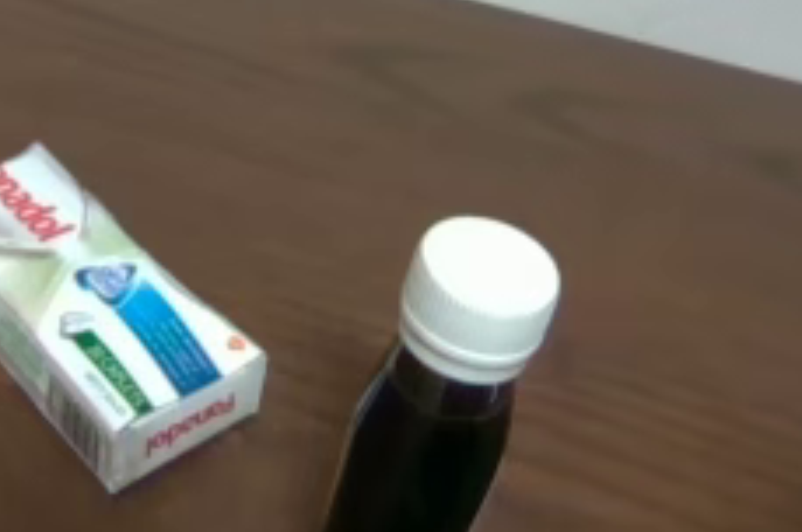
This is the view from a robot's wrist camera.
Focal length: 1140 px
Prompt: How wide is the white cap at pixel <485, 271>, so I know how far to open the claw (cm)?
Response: 2.8 centimetres

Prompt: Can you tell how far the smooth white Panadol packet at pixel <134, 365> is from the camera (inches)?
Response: 11.6 inches

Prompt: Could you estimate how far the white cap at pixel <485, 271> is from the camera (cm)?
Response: 22.3 centimetres

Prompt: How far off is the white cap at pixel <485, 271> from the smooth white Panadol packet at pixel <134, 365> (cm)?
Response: 11.2 centimetres

